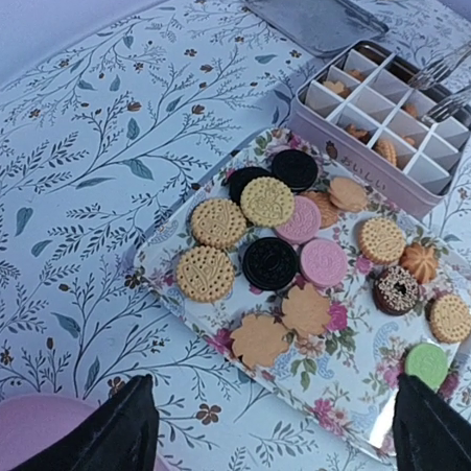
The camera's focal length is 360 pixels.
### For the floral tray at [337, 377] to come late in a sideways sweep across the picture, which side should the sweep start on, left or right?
left

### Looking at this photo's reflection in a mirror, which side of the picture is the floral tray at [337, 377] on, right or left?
left

